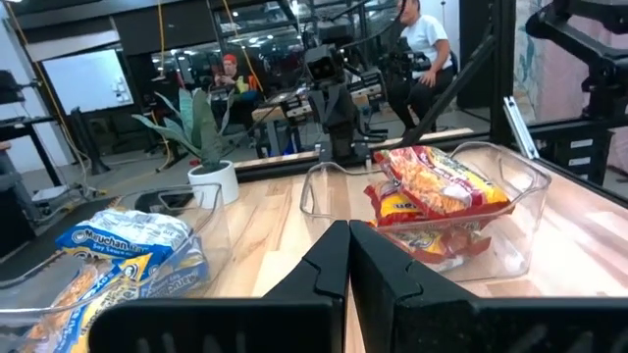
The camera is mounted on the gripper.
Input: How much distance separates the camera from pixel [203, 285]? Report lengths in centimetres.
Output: Approximately 42.2 centimeters.
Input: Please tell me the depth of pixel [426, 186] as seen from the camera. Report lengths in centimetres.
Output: Somewhere near 36.1 centimeters.
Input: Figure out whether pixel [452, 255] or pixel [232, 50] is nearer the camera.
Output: It's pixel [452, 255].
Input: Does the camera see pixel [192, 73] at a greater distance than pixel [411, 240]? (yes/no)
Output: Yes.
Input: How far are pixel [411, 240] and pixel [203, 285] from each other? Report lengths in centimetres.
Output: Somewhere around 27.7 centimeters.
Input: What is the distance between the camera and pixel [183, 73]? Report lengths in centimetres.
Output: I'd estimate 461.8 centimeters.
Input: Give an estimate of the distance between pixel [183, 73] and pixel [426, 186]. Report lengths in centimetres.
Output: That's roughly 498.8 centimeters.
